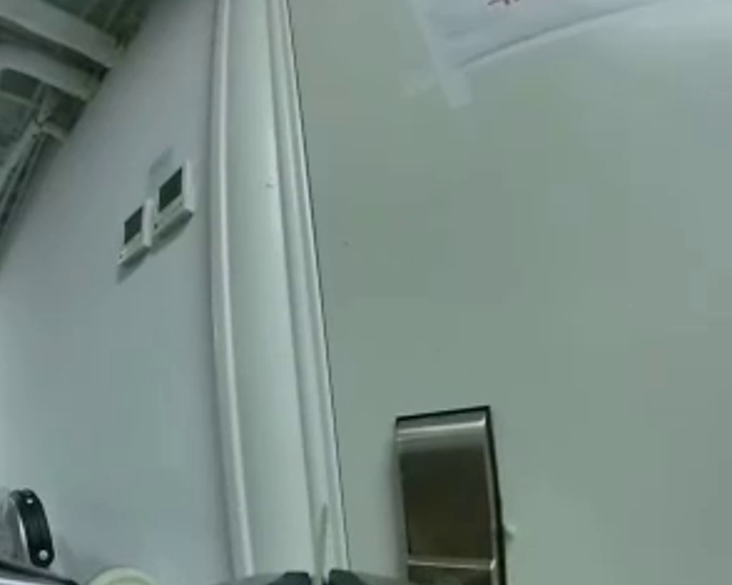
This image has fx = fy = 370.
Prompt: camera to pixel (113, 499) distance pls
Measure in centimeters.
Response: 45 cm

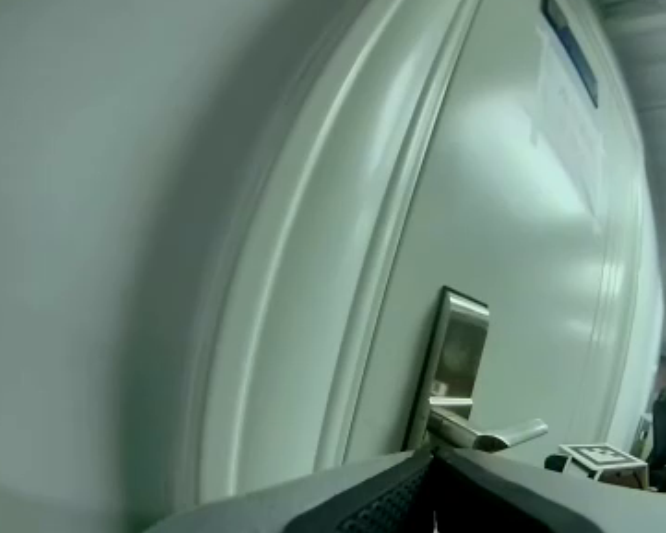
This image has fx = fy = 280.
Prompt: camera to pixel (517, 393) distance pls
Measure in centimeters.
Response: 29 cm

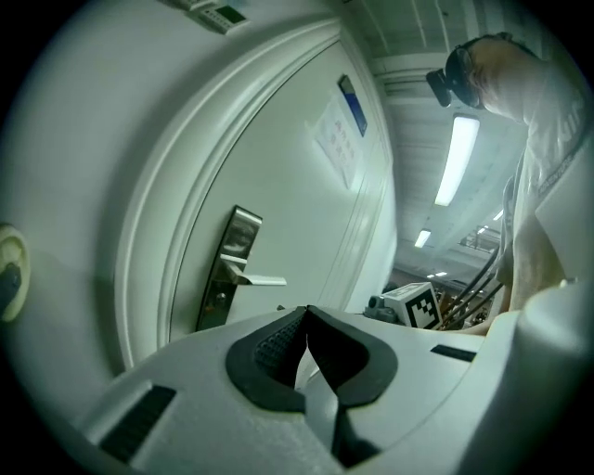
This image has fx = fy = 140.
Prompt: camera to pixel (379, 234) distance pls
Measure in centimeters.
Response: 118 cm

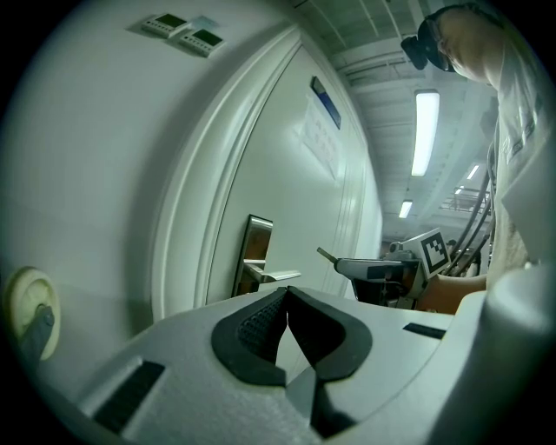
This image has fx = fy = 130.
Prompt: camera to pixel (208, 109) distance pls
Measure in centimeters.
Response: 17 cm

